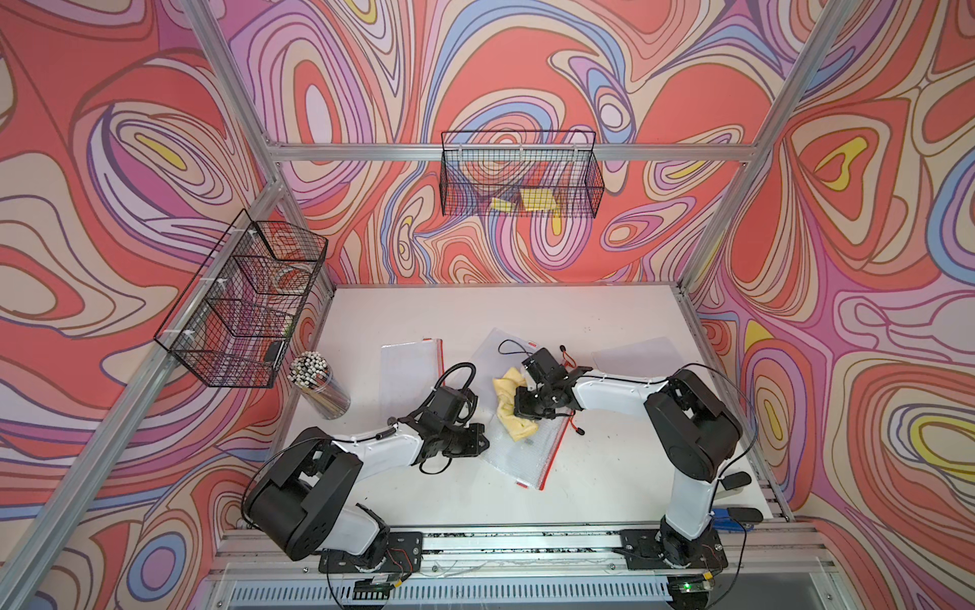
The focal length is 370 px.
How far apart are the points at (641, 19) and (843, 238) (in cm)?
57.9
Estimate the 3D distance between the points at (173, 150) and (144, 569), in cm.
70.1
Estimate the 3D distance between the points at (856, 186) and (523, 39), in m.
0.69
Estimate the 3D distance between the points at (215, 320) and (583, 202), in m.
0.84
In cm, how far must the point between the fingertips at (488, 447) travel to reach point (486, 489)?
9.1
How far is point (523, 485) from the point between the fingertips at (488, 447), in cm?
11.4
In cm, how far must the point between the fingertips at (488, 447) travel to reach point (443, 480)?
12.5
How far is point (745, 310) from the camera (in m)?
0.98
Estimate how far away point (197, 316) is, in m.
0.66
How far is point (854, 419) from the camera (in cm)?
68.6
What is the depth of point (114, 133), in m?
0.55
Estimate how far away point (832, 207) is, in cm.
72.4
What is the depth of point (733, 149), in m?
0.91
